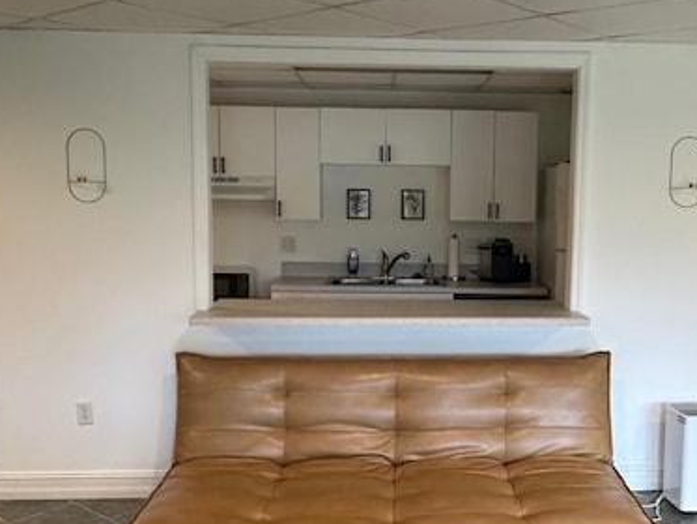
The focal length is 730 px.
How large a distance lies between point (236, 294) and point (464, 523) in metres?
3.35

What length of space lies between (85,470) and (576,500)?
7.90ft

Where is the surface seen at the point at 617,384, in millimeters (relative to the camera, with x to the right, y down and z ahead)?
(1367, 622, 3605)

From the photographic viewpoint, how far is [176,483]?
9.91 ft

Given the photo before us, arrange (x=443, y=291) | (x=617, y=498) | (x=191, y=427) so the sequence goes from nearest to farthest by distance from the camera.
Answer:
1. (x=617, y=498)
2. (x=191, y=427)
3. (x=443, y=291)

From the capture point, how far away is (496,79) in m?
4.81

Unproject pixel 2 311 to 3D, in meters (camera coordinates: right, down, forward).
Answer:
(-1.66, 0.24, 3.72)

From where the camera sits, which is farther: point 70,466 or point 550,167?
point 550,167

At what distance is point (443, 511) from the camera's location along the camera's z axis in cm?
270

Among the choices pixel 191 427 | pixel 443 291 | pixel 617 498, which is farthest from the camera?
pixel 443 291

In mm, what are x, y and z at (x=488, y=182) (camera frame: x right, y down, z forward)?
(1027, -580, 5310)

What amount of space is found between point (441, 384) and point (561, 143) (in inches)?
113

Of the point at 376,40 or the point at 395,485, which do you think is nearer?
the point at 395,485

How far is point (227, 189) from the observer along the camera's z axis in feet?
17.7

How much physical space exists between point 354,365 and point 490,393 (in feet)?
2.09

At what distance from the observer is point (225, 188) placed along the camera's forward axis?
17.6 feet

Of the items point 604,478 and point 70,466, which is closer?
point 604,478

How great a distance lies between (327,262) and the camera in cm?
574

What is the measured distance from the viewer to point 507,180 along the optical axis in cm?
530

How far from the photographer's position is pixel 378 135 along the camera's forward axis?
5.31m

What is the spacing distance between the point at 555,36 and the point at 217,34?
1.58 metres

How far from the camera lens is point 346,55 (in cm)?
356

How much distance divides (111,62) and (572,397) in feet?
8.72
